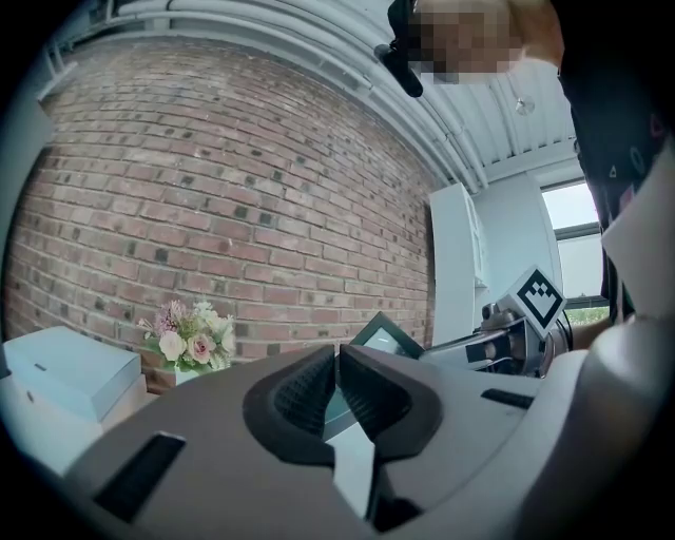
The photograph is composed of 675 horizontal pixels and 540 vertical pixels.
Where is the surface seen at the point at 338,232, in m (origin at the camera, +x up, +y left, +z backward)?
(0.153, 0.002, -0.658)

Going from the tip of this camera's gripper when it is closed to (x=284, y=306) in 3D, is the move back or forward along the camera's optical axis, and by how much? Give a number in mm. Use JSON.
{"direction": "forward", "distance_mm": 395}

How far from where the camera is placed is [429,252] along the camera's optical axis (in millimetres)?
1135

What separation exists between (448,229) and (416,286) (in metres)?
0.475

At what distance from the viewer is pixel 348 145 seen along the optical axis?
76.2 centimetres

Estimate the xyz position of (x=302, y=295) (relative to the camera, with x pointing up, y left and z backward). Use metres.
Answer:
(-0.095, 0.127, -0.545)

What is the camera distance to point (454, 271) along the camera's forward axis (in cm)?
90.6

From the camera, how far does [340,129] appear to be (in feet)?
2.431

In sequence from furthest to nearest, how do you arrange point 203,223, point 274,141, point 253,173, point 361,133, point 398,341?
point 361,133 → point 274,141 → point 253,173 → point 203,223 → point 398,341

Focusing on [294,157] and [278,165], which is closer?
[278,165]

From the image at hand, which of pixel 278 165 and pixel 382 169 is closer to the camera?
pixel 278 165

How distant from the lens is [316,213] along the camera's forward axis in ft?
1.998

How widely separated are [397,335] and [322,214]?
54.9cm

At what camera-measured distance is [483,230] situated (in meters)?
1.408

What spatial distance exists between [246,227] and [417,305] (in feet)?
3.338

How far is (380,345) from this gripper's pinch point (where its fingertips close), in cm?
9.8

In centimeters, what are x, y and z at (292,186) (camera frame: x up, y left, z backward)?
(31.7, 17.5, -55.9)

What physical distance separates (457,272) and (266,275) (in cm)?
107.1

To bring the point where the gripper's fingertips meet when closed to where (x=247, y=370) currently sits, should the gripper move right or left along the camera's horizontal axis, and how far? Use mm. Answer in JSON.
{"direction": "left", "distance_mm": 51}

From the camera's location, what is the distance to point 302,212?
22.51 inches

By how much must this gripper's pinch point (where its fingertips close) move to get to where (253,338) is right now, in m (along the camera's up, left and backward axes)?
(-0.162, 0.271, -0.328)

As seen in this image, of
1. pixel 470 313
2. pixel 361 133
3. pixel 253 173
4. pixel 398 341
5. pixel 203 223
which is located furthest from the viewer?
pixel 361 133

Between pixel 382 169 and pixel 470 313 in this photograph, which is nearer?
pixel 470 313

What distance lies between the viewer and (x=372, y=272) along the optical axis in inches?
29.64

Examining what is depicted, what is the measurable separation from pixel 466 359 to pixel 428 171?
1.896 metres

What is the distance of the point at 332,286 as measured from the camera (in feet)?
2.030

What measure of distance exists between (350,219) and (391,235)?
298 mm
